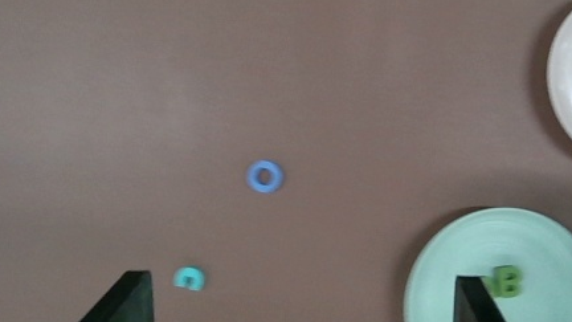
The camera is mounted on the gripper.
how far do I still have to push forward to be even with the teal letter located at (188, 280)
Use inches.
13.6 in.

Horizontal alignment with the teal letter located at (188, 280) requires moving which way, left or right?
Left.

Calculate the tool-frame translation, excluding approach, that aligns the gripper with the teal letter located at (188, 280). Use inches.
Left: 5.5 in / down: 5.7 in.

